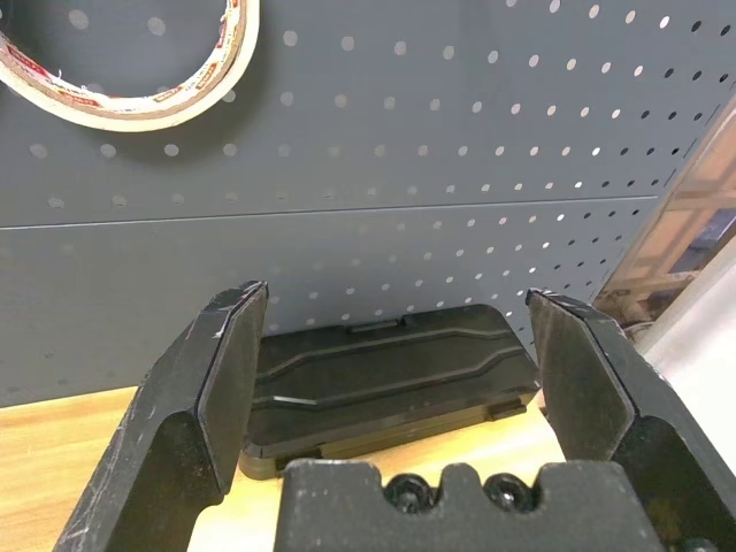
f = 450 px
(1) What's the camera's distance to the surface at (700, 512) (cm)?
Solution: 6.7 cm.
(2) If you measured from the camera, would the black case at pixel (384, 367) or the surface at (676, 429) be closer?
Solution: The surface at (676, 429).
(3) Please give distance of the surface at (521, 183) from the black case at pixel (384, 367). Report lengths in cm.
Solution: 13.9 cm.
